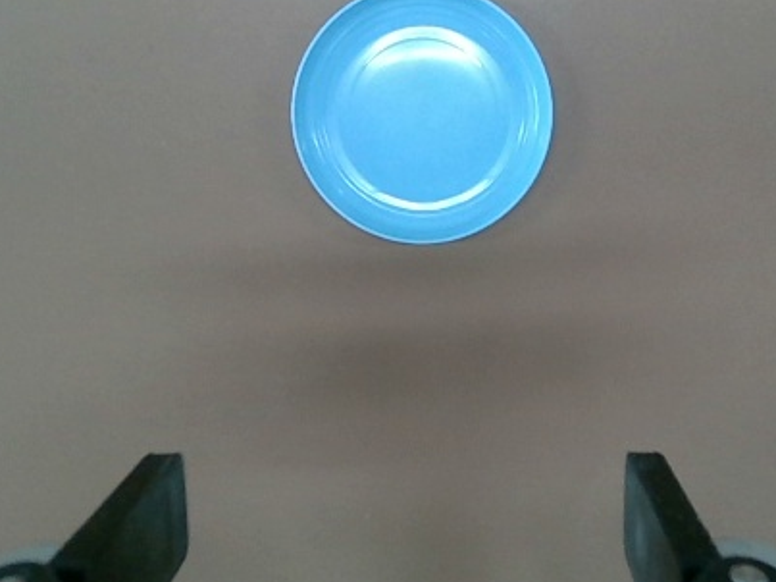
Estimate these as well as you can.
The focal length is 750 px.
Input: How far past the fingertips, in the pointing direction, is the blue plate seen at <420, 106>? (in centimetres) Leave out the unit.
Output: 42.4
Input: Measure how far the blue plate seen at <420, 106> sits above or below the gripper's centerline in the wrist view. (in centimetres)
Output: 8.8 up
